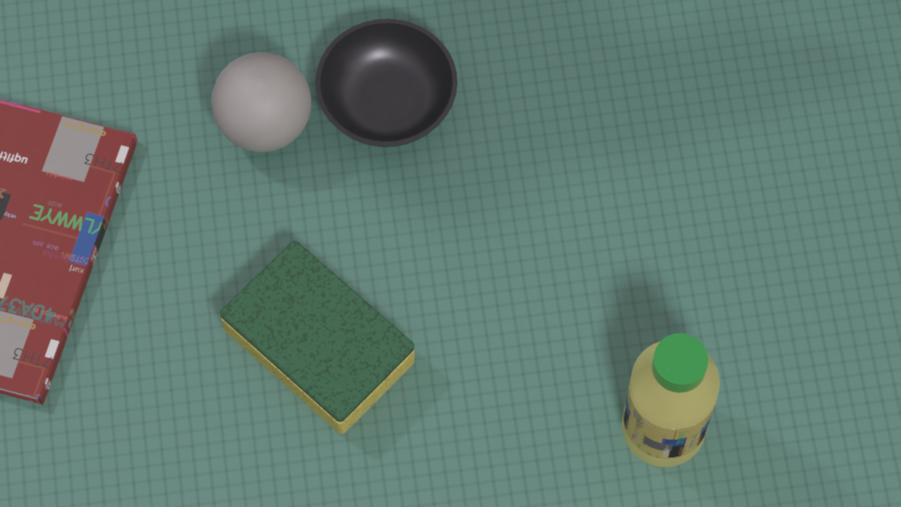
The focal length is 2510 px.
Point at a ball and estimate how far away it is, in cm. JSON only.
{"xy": [261, 102], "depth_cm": 149.5}
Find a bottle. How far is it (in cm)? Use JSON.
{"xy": [670, 401], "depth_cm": 138.6}
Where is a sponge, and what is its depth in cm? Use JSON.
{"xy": [318, 336], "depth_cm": 146.9}
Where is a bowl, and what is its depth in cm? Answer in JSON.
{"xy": [386, 82], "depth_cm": 156.0}
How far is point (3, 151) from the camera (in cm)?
153.2
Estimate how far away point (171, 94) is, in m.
1.561
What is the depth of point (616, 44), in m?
1.576
